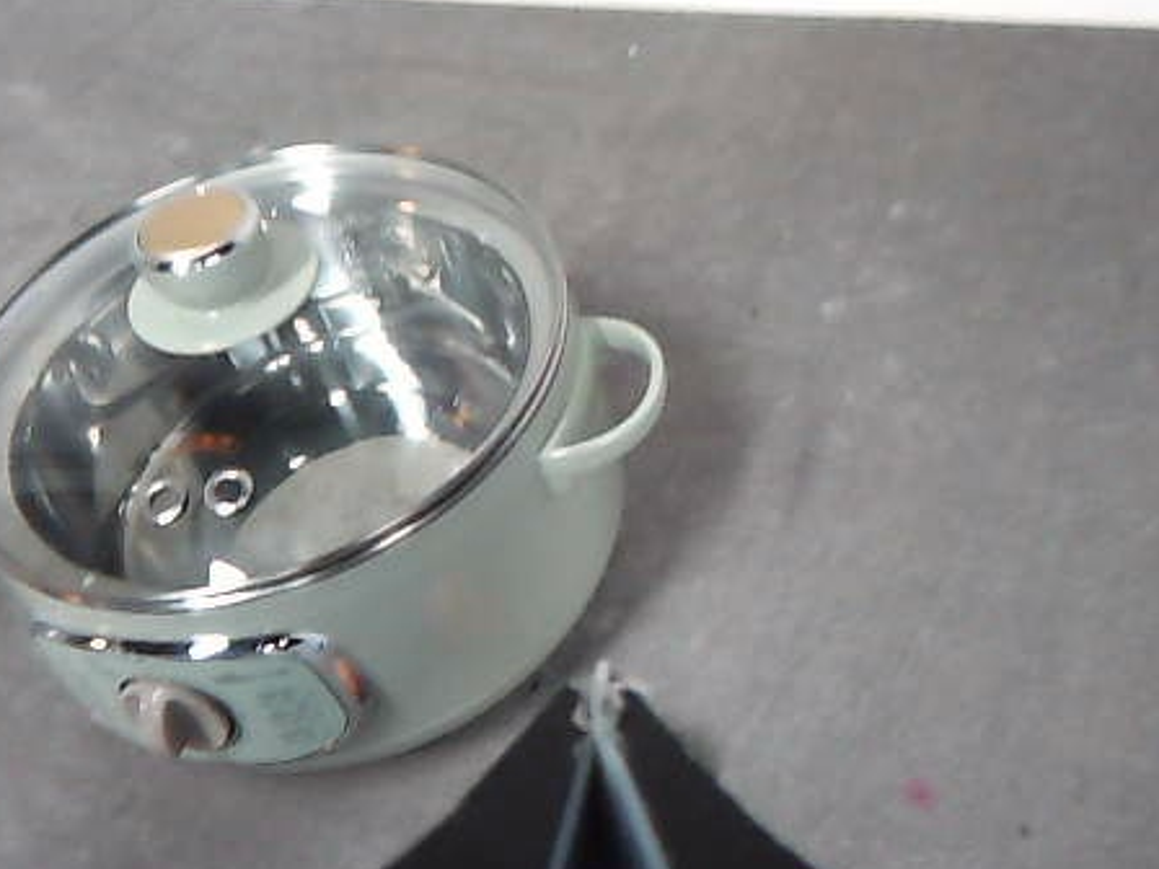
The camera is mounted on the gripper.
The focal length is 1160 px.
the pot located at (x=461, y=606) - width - 23.8 cm.
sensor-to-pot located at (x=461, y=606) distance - 40.7 cm.
